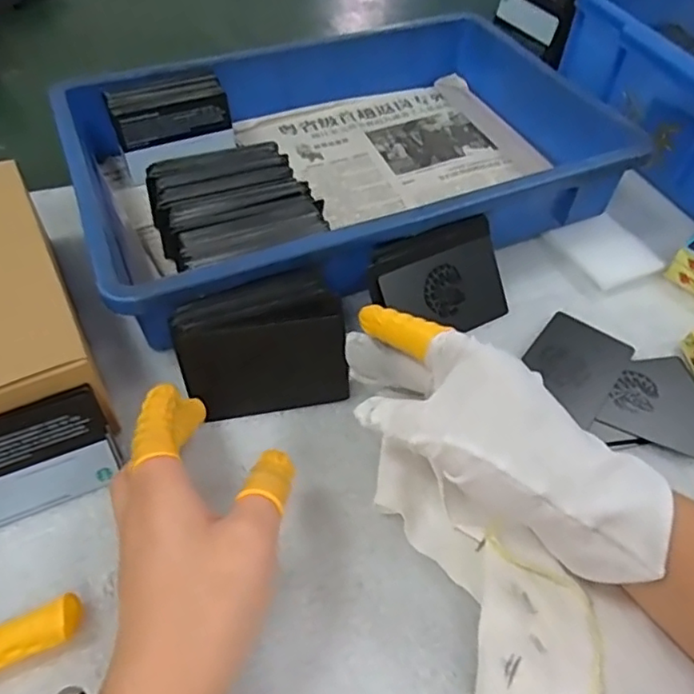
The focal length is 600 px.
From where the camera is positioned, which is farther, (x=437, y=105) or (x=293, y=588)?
(x=437, y=105)

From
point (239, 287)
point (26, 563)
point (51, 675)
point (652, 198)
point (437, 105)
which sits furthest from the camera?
point (437, 105)

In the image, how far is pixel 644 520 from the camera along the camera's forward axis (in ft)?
0.78

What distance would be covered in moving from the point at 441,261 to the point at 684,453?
0.576 ft

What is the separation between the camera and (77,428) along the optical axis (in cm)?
29.1

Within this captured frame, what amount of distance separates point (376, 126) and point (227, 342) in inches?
11.32

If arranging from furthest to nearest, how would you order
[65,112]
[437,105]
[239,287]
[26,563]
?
[437,105]
[65,112]
[239,287]
[26,563]

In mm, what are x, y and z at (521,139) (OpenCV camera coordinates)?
(147, -175, 509)

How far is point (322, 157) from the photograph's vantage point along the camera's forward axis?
0.50 m

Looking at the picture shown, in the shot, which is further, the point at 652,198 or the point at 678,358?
the point at 652,198

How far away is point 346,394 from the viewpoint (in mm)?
349

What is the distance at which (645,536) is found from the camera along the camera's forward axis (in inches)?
9.33

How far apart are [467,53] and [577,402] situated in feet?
1.16

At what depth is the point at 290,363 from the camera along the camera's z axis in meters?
0.34

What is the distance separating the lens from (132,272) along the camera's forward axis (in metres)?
0.39

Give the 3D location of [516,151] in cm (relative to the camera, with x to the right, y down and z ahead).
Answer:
(13.8, -16.0, 49.5)

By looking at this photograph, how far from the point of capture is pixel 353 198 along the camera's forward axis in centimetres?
46.5

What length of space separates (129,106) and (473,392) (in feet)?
1.10

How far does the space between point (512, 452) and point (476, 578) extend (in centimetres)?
8.3

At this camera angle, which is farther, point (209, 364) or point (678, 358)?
point (678, 358)

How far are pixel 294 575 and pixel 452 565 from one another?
76mm

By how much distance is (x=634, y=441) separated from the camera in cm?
33.9

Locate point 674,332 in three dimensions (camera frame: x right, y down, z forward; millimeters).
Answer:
(213, -10, 393)
